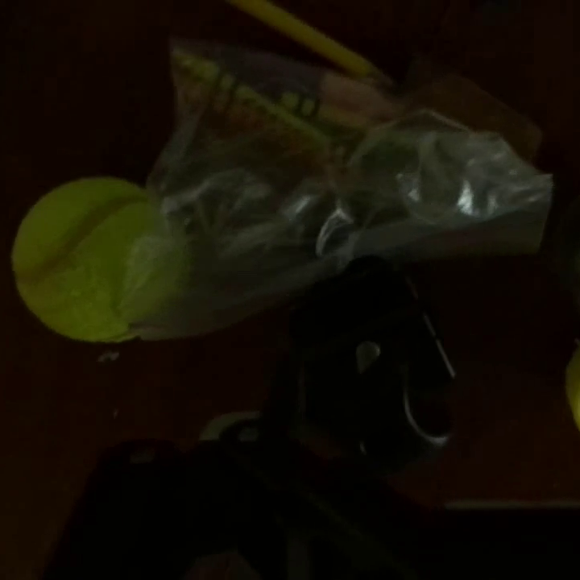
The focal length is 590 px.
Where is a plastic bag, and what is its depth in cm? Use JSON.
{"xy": [312, 176], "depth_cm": 20.3}
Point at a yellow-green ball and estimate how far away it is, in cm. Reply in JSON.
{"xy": [101, 263], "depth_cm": 21.5}
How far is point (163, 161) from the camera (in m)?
0.217
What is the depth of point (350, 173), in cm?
19.8
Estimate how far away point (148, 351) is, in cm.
28.9
